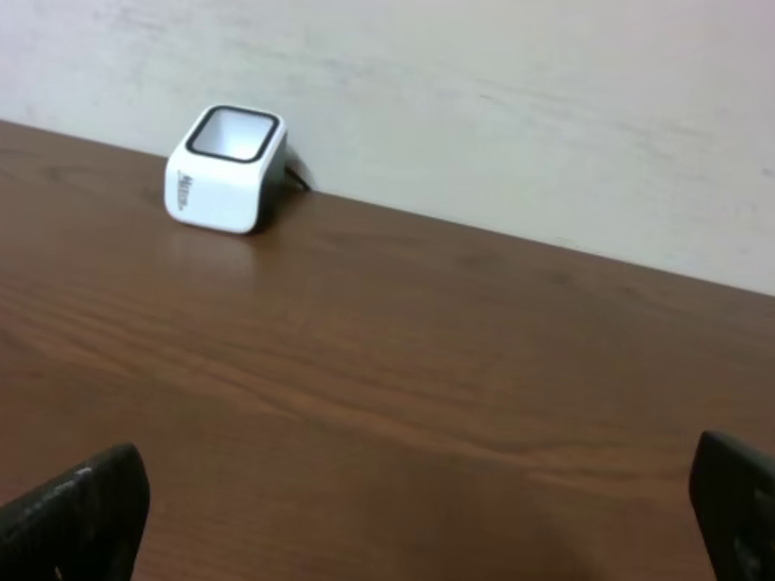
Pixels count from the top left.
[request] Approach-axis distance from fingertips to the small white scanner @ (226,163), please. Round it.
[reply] ~41 centimetres.
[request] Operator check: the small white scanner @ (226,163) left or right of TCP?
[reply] Left.
